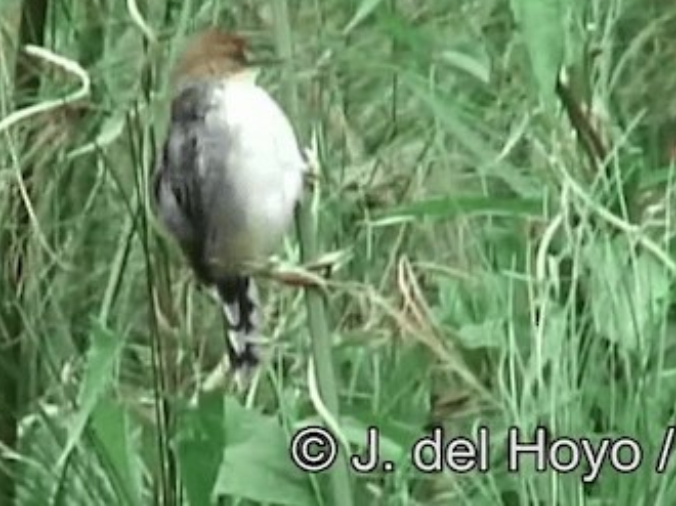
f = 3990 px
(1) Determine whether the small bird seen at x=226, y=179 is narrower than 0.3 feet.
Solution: Yes.
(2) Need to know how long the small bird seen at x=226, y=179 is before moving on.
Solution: About 0.3 feet.
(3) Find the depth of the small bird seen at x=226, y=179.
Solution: About 4.0 feet.
